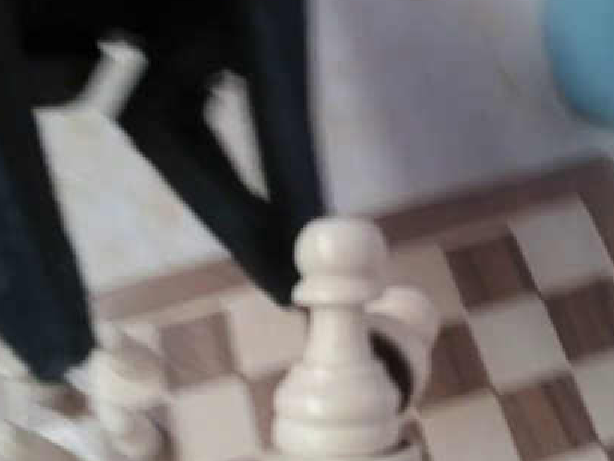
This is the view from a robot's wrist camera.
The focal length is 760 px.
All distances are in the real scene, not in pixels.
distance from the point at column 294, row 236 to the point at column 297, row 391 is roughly 6 cm
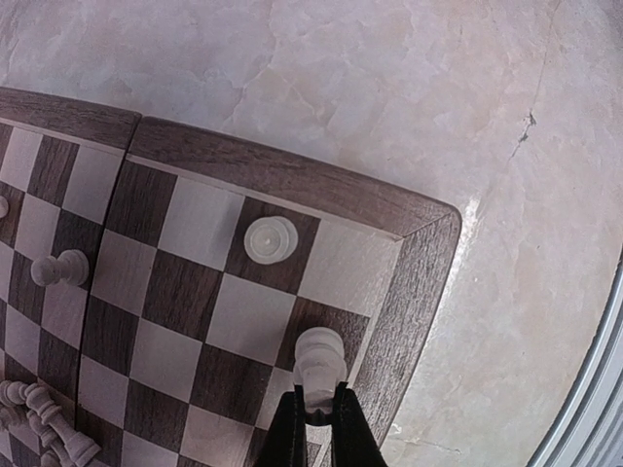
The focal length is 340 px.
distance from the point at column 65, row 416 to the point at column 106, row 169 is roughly 13 cm
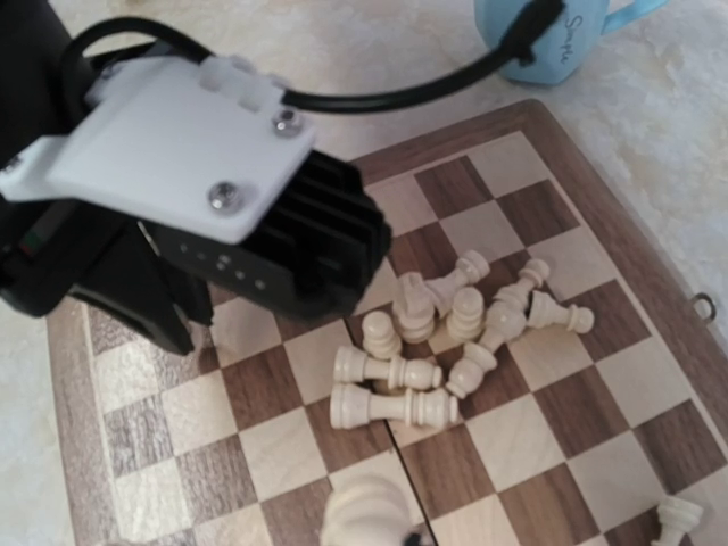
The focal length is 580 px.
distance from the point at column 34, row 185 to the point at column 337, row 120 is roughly 24 cm
